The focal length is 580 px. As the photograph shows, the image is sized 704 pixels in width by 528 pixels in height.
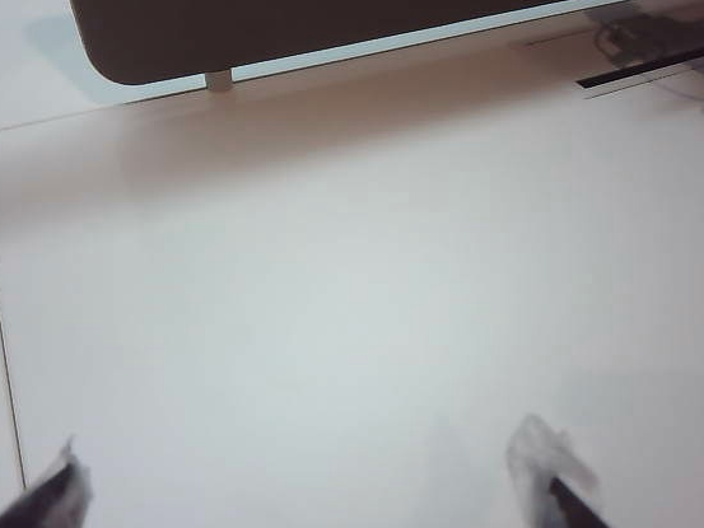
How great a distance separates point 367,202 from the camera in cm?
43.1

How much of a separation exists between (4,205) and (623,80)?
556 millimetres

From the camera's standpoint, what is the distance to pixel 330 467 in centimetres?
29.4

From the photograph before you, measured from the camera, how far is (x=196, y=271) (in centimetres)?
37.8

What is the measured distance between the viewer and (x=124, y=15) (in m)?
0.44

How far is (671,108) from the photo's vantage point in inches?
21.28

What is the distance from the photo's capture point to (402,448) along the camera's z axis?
0.30 meters

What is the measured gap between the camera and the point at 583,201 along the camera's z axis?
1.459ft

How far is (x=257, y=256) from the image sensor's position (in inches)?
15.34

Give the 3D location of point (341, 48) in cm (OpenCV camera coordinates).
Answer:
(-1.0, -22.0, 58.8)

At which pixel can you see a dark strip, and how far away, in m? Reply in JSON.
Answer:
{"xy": [666, 62], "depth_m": 0.601}

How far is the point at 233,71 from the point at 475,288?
0.32 metres

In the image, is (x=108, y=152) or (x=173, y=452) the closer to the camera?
(x=173, y=452)

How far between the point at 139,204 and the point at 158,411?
170 mm

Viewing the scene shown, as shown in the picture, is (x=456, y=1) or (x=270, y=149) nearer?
(x=270, y=149)

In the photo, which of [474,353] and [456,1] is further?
[456,1]

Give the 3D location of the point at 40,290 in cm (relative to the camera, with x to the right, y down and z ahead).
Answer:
(-19.2, 1.6, 36.1)

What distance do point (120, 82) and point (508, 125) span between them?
13.05 inches
